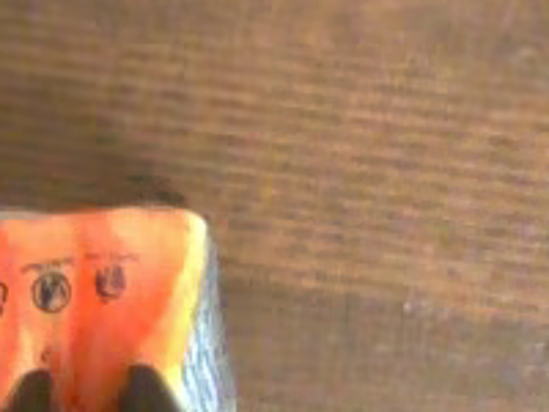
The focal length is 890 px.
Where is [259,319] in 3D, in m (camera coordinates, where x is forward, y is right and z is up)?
(0.131, -0.003, -0.016)

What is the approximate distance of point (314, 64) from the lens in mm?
135

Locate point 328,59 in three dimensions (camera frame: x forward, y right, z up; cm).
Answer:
(13.5, 0.8, 2.2)

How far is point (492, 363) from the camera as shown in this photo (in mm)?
134

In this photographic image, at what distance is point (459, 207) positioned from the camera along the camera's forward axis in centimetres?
13.5

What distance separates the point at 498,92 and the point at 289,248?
0.038m

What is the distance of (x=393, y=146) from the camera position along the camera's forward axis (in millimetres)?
135

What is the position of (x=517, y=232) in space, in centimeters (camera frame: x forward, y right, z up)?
(13.5, 3.3, -0.3)

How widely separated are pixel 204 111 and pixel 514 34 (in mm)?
47

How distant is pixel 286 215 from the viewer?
0.435ft

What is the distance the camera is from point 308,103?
0.440 feet

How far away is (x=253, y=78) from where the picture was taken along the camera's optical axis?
0.134 m

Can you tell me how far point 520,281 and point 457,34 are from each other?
36mm

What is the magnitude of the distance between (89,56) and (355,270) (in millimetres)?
50

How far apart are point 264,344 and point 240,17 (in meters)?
0.048

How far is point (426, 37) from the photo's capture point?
0.137 metres

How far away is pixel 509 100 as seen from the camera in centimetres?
13.7
